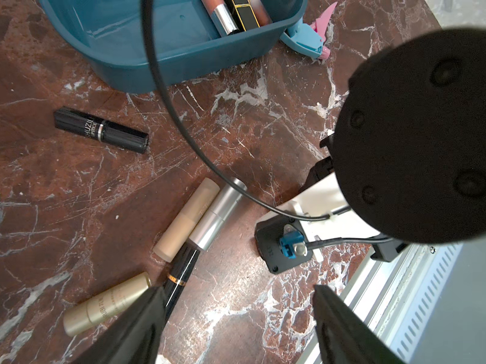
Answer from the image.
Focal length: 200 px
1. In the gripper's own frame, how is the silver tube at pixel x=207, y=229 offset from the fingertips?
left 2.9 centimeters, down 4.1 centimeters, forward 9.5 centimeters
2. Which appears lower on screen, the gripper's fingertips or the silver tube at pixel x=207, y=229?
the gripper's fingertips
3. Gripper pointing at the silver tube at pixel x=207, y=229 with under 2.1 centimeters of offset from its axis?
nope
